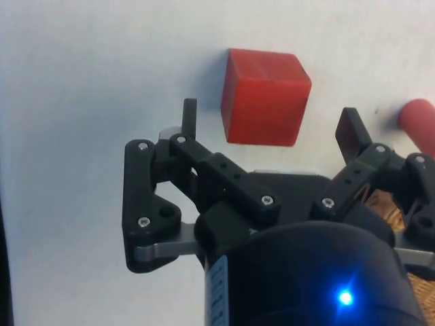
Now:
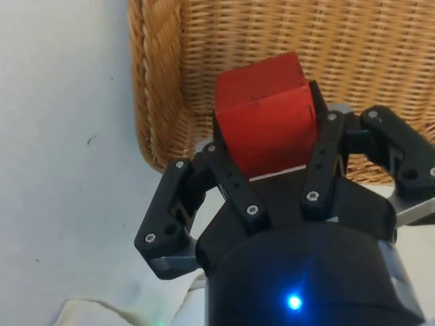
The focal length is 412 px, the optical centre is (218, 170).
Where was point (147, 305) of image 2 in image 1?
out of view
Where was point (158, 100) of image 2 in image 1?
hidden
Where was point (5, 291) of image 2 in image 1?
out of view
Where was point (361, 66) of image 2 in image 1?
out of view
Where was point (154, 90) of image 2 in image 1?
hidden
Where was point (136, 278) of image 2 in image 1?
out of view
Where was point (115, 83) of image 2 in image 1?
hidden
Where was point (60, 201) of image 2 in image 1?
out of view
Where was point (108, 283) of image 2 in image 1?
out of view
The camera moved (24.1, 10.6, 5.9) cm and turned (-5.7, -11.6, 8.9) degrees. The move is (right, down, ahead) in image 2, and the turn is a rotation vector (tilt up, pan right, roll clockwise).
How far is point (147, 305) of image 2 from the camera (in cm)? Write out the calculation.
In image 1: out of view, so can't triangulate
Depth ≈ 58.2 cm
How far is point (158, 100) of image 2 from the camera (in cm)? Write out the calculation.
In image 1: hidden, so can't triangulate
Depth ≈ 31.3 cm
